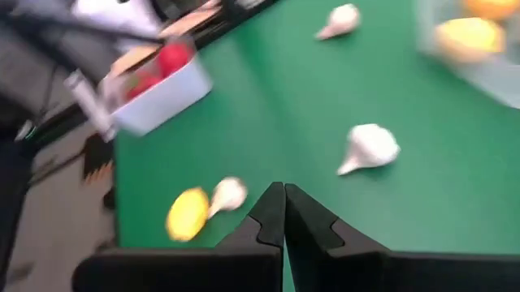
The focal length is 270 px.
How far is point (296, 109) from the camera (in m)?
0.42
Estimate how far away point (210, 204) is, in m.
0.39
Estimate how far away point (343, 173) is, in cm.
34.0
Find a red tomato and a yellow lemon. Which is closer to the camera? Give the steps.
Red tomato: at (174, 57), depth ≈ 45.9 cm
Yellow lemon: at (187, 217), depth ≈ 35.0 cm
Compare the depths: 35.0 < 45.9
Answer: yellow lemon
